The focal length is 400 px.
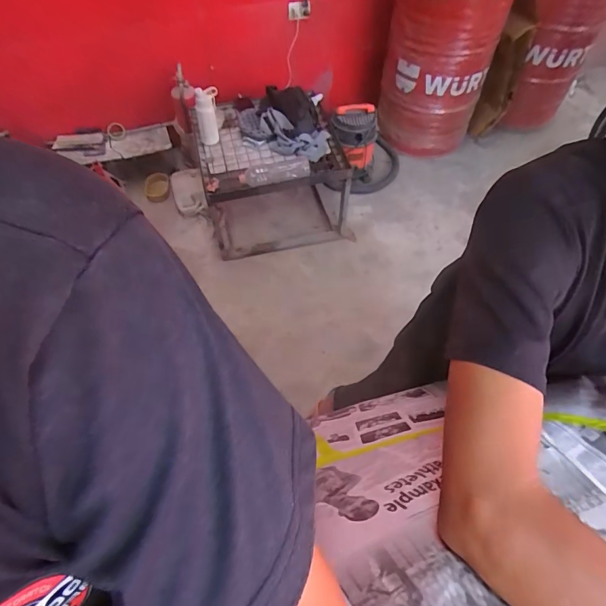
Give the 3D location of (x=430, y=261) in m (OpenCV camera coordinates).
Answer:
(0.639, -0.209, 1.998)

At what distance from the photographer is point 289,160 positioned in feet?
5.473

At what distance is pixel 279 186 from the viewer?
1.627 meters

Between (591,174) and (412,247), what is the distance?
1718mm

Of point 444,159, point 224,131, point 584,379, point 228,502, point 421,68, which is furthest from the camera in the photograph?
point 444,159

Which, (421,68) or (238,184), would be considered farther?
(421,68)

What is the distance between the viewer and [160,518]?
143 mm

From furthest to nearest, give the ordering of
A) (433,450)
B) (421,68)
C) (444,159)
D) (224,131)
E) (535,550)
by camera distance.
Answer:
(444,159)
(421,68)
(224,131)
(433,450)
(535,550)

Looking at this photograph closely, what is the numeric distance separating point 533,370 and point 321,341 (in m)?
1.462

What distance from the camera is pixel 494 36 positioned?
1.883 meters

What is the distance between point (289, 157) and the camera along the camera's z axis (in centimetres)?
170.0

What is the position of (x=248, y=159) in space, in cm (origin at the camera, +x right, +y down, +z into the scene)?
(-22.7, -59.6, 166.1)

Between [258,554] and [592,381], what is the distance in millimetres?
604

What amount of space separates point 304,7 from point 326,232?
0.955 metres

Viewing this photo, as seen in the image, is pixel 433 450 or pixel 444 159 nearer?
pixel 433 450

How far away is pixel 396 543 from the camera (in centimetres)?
32.1

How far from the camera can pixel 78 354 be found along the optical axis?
0.122 meters

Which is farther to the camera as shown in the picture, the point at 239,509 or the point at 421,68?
the point at 421,68

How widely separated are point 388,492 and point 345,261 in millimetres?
1607

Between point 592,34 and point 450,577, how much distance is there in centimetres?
277.0

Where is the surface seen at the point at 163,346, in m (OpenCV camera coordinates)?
(-0.050, 0.016, 0.142)

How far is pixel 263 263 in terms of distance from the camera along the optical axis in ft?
6.497

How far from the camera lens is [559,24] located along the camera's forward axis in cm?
199.1
